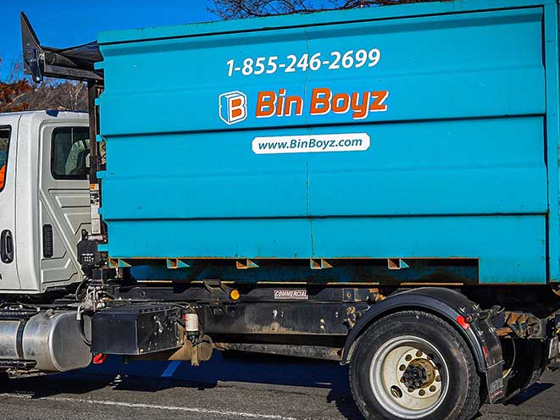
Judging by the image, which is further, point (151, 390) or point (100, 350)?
point (151, 390)

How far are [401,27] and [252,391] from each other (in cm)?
397

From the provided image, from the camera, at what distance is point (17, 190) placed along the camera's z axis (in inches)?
317

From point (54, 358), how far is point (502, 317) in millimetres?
3692

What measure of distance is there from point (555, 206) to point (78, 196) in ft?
14.2

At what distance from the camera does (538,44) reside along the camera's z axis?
649 centimetres

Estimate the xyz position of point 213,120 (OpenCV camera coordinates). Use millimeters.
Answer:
(-527, -713, 7195)

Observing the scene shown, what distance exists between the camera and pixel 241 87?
23.3 feet

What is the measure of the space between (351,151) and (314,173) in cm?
32

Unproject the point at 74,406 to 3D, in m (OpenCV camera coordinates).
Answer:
(-1.88, 1.79, 8.18)

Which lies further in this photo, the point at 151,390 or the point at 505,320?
the point at 151,390

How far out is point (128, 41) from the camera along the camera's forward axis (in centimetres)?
744

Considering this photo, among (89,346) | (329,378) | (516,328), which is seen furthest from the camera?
(329,378)

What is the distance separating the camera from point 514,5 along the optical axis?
6530mm

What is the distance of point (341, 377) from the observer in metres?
9.70

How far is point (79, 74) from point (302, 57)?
7.60 ft

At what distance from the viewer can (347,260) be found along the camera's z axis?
7000 millimetres

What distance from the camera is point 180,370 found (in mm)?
10296

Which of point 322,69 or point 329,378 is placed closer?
point 322,69

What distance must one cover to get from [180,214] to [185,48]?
135 centimetres

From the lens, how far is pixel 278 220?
7.04 metres

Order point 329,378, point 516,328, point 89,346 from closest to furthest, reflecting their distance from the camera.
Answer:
point 516,328 < point 89,346 < point 329,378

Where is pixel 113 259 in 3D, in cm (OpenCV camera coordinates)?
(-142, 42, 761)
